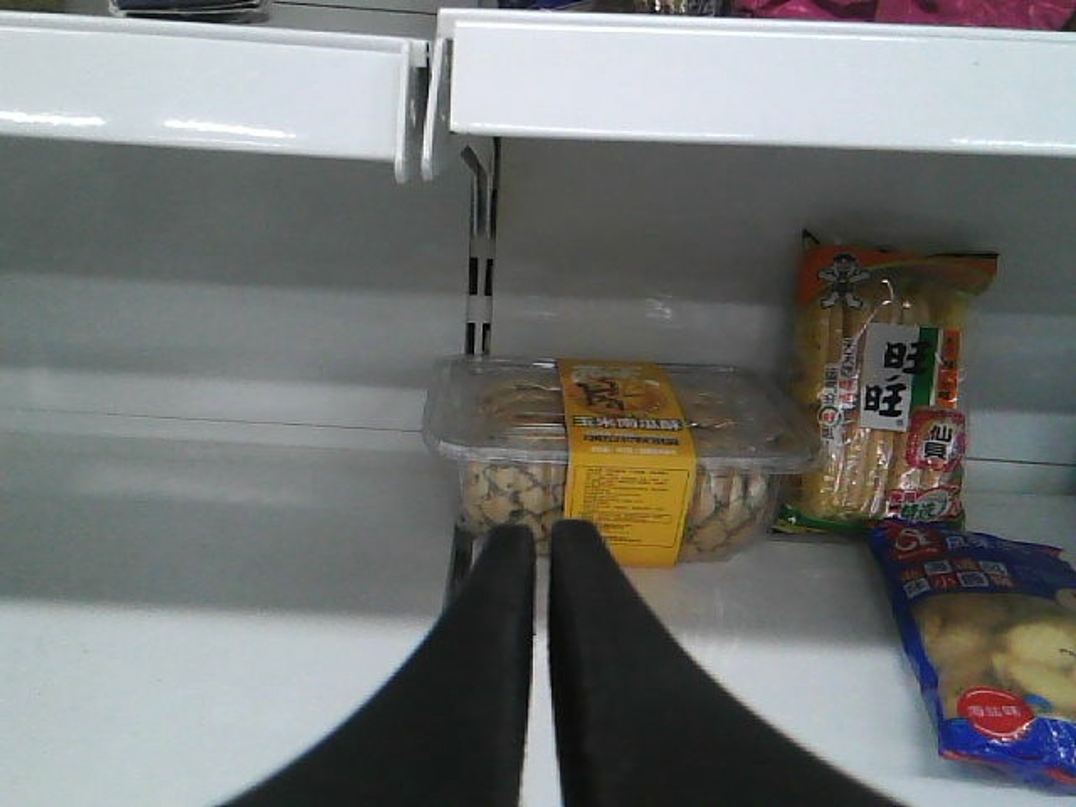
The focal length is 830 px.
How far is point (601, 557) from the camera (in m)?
0.104
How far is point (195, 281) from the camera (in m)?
0.609
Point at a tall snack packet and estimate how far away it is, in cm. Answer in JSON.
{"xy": [881, 397], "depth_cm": 55.4}
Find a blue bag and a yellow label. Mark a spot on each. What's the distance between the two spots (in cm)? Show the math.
Blue bag: at (982, 646), depth ≈ 41.2 cm
Yellow label: at (622, 454), depth ≈ 47.0 cm
Gap across the image ≈ 19.1 cm
Depth gap = 47.0 − 41.2 = 5.8 cm
Distance = √(gap across the image² + depth gap²) = √(19.1² + 5.8²) = 20.0 cm
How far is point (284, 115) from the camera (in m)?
0.220
